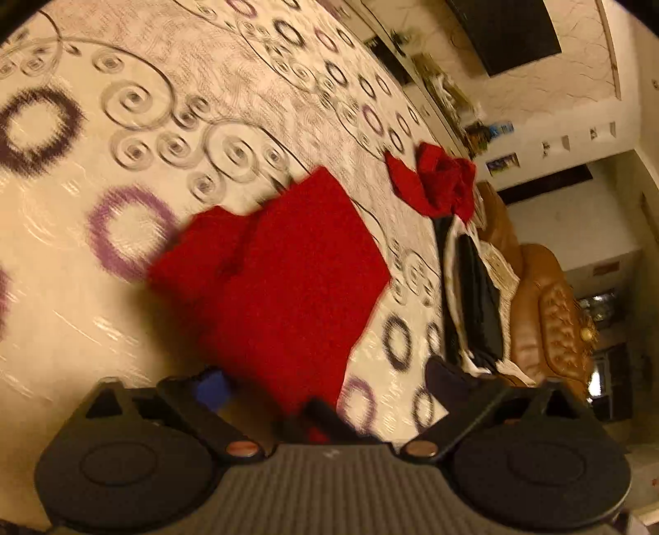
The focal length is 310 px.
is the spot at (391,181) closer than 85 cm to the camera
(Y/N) Y
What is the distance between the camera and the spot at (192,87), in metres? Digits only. 0.188
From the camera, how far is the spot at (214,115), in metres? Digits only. 0.201
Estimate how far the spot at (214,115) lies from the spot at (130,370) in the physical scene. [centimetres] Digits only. 19.3
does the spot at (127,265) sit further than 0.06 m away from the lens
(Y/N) Y
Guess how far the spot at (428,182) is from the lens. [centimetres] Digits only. 54.5
